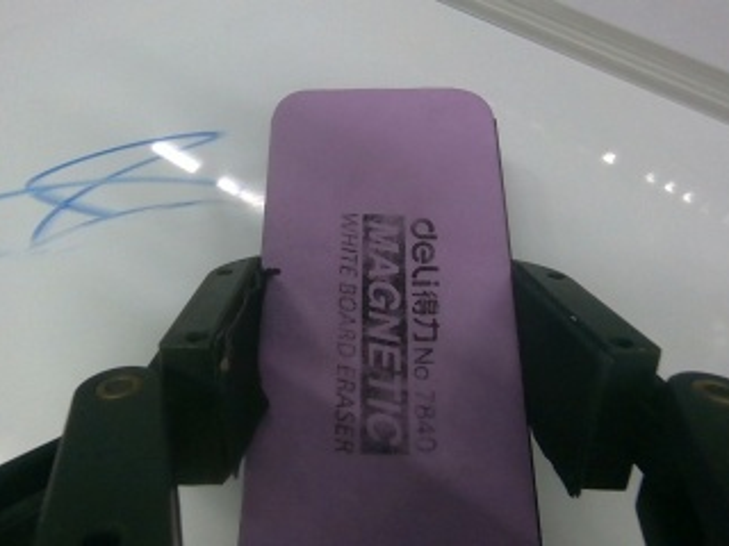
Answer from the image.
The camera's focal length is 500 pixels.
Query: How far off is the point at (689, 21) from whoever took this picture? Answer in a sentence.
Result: The point at (689, 21) appears at a camera distance of 18.0 centimeters.
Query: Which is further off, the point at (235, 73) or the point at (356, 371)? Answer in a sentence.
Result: Between the point at (356, 371) and the point at (235, 73), the one that lies farther from the camera is the point at (235, 73).
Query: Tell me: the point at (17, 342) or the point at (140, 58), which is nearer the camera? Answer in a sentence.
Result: Of the point at (17, 342) and the point at (140, 58), the shallower in depth is the point at (17, 342).
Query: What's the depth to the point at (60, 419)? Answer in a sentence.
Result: The camera is separated from the point at (60, 419) by 10.9 centimeters.
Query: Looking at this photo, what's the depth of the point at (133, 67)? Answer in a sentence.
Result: In camera coordinates, the point at (133, 67) has a depth of 14.4 centimeters.
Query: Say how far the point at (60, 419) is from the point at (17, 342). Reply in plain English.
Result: Straight-line distance, the point at (60, 419) to the point at (17, 342): 2.3 centimeters.
